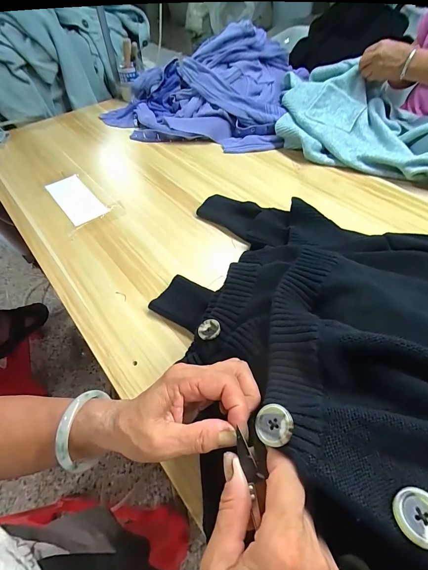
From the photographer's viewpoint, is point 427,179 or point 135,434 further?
point 427,179

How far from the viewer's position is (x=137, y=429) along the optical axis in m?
0.216

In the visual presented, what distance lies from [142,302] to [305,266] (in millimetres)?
270

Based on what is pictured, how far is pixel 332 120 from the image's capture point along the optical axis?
2.496ft

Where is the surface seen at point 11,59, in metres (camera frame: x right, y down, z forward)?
(-0.555, -0.617, 0.792)

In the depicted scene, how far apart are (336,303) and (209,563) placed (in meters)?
0.227

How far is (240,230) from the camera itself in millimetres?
555

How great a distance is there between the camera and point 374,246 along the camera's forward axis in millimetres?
432

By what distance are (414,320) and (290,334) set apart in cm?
11.3

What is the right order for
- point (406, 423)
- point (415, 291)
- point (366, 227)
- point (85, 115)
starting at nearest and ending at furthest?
point (406, 423), point (415, 291), point (366, 227), point (85, 115)

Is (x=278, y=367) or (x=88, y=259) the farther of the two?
(x=88, y=259)

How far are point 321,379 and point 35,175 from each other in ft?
2.590

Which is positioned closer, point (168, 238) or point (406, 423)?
point (406, 423)

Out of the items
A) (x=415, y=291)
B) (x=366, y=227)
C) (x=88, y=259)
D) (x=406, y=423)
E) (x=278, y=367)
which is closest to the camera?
(x=406, y=423)

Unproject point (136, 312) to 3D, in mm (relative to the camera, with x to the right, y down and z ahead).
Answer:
(-125, 45, 466)

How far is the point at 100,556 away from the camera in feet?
1.144

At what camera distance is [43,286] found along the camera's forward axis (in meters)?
1.416

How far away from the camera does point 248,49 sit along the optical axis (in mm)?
914

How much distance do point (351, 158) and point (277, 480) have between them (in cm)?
72.2

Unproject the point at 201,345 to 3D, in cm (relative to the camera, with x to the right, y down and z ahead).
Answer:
(-1.4, 7.1, 33.8)

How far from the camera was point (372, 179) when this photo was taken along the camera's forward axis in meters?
0.673

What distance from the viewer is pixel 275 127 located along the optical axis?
77.7 cm

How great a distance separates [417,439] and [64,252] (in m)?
0.576
